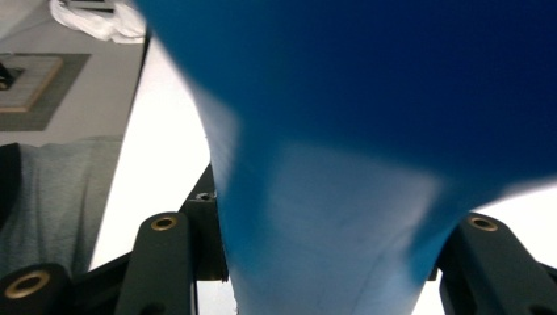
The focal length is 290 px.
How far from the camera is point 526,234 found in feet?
0.786

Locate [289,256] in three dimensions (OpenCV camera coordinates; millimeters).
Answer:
(3, 23, 65)

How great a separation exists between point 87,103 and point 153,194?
1.336 m

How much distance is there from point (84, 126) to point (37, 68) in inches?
20.64

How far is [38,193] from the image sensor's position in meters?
0.345

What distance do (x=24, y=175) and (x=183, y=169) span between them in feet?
0.804

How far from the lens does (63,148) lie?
0.394 m

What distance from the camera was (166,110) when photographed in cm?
31.0

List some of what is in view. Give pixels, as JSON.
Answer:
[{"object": "bottle", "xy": [329, 163]}]

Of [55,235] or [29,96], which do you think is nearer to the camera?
[55,235]

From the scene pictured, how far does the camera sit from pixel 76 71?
1447 mm

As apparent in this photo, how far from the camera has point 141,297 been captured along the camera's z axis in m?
0.051

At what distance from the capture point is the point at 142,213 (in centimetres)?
22.7

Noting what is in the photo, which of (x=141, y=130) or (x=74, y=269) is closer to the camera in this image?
(x=141, y=130)

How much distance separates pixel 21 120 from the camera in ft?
3.927

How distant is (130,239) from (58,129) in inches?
50.09

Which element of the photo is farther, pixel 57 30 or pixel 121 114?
pixel 57 30

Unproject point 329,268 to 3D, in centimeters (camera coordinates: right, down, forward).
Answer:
(1.2, 2.5, 6.5)
